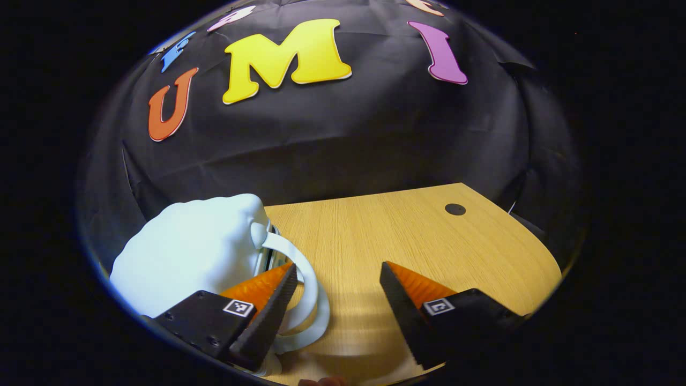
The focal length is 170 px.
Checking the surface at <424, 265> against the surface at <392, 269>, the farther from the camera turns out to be the surface at <424, 265>.
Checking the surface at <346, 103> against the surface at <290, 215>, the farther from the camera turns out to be the surface at <290, 215>.
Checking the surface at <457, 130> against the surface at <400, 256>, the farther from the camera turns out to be the surface at <457, 130>.
